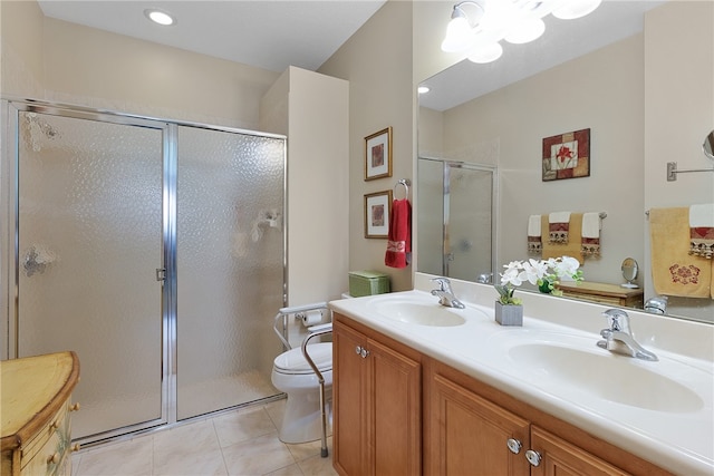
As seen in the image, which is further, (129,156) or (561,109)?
(129,156)

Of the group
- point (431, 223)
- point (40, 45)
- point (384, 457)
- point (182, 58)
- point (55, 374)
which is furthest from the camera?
point (182, 58)

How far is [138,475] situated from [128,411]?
1.60 feet

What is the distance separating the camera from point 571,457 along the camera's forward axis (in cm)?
62

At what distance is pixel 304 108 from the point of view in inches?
90.8

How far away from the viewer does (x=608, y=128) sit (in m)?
1.04

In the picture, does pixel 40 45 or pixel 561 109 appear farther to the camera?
pixel 40 45

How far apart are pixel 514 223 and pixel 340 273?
1408 millimetres

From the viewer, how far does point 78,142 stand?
1.78 metres

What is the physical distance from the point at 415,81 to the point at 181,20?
1.71 metres

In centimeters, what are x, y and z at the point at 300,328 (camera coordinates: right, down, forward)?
(-40, 64, 230)

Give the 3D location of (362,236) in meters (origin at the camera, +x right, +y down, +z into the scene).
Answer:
(0.04, -0.01, 2.32)

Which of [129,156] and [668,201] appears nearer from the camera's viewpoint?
[668,201]

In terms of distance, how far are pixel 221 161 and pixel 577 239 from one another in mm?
2031

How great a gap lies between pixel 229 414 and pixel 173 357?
1.72ft

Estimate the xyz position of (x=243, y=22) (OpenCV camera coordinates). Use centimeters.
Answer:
(-79, -150, 224)

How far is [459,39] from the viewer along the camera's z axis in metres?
1.50

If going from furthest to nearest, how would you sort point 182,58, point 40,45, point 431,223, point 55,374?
point 182,58
point 40,45
point 431,223
point 55,374

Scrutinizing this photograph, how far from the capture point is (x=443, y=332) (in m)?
1.06

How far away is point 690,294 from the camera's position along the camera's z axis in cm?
88

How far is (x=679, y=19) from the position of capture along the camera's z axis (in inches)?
35.7

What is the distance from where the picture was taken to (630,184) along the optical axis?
3.27 feet

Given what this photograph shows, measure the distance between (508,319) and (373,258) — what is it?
3.82ft
